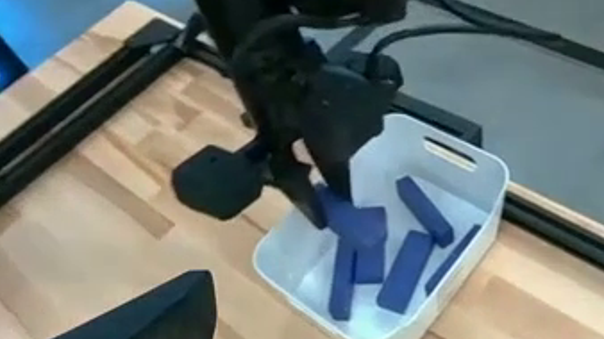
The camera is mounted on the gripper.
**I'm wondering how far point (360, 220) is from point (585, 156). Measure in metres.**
The distance is about 1.278 m.

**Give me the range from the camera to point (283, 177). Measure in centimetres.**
The camera is 40.9 cm from point (283, 177).

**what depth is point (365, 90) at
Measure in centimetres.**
It's roughly 37.1 cm from the lens.

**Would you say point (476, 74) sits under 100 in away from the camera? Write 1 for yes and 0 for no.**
1

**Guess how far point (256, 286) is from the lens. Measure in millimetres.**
Roughly 551 mm from the viewpoint.

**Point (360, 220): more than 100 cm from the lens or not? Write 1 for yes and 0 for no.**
0

